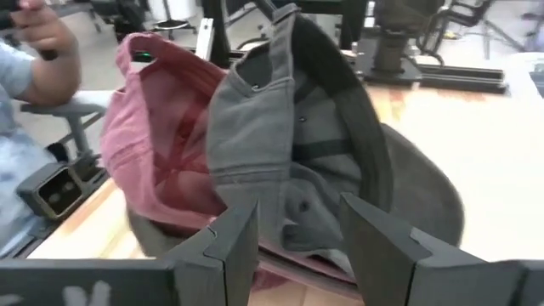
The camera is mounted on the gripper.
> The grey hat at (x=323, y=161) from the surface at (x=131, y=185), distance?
17.2 cm
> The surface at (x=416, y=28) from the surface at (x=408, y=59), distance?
7.9 cm
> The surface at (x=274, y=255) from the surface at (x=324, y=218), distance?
6.4 cm
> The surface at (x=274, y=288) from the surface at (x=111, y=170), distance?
16.6 cm
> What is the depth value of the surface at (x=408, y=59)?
55.0 cm
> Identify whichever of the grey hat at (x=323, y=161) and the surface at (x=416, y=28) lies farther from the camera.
The surface at (x=416, y=28)
